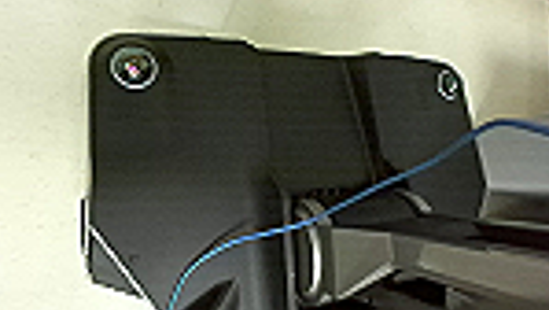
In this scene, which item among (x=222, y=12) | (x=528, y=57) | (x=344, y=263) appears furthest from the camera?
(x=528, y=57)

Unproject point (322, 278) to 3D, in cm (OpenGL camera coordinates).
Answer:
(5.2, -13.4, -36.3)

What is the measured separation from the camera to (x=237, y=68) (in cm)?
47.2

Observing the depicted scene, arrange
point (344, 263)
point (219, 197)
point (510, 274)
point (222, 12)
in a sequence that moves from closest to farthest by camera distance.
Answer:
point (510, 274), point (344, 263), point (219, 197), point (222, 12)

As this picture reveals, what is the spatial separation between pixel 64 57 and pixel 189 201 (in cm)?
46.4

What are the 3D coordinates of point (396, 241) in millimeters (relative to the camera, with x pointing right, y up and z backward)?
(113, -80, -307)

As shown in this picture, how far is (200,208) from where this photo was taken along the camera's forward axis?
1.372ft

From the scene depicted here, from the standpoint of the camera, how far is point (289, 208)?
404 millimetres

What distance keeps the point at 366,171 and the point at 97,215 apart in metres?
0.391

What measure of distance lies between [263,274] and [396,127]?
32.8 centimetres

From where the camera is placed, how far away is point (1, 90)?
621 millimetres

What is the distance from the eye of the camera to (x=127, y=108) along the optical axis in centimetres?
41.9

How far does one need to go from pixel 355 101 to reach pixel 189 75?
0.286m

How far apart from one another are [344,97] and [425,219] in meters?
0.274

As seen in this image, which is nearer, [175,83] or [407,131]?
[175,83]

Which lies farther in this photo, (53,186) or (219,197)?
(53,186)

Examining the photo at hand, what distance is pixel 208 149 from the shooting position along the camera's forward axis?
43.7 centimetres

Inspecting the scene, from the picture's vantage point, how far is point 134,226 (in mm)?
398

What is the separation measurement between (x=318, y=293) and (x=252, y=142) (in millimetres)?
206

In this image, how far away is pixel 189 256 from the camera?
403 mm

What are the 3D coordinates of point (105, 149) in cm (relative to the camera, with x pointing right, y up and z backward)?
(-20.2, 0.7, -40.4)

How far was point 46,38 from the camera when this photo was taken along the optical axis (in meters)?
0.652

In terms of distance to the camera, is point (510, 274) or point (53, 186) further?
point (53, 186)
